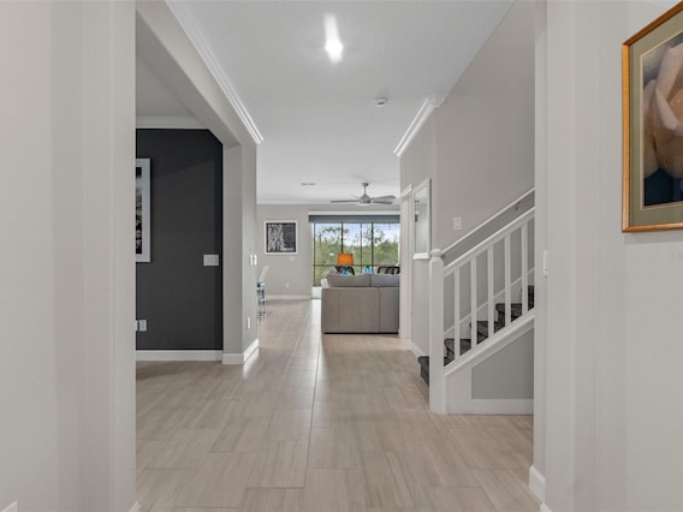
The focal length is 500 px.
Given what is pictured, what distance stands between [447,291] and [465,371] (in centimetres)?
120

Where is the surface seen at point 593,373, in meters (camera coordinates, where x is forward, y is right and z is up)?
(1.82, 0.91, -0.42)

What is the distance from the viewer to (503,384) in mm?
3620

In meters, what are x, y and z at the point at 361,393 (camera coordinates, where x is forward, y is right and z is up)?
(4.18, 0.16, -1.15)

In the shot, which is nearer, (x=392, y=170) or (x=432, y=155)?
(x=432, y=155)

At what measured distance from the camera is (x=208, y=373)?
16.0 ft

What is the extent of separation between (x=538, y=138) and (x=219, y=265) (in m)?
3.98

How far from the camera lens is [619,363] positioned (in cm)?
175

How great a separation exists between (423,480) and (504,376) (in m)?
1.34

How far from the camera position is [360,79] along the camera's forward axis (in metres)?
4.23

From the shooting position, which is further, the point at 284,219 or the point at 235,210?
the point at 284,219

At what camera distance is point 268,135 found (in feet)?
20.0

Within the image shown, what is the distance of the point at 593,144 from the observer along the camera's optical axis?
1.81m

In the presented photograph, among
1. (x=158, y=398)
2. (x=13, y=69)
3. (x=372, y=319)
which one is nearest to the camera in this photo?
(x=13, y=69)

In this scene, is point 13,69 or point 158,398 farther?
point 158,398

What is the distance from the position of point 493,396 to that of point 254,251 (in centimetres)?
342

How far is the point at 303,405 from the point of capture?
12.5ft

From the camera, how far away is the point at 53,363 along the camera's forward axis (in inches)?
66.6

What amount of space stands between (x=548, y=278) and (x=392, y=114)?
11.7 feet

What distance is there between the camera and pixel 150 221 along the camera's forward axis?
542 centimetres

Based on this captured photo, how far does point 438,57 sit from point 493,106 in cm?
101

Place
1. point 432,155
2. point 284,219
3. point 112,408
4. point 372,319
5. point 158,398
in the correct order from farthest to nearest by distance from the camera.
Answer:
point 284,219, point 372,319, point 432,155, point 158,398, point 112,408

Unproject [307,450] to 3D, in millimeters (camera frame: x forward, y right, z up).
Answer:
(2915, -202, -1137)
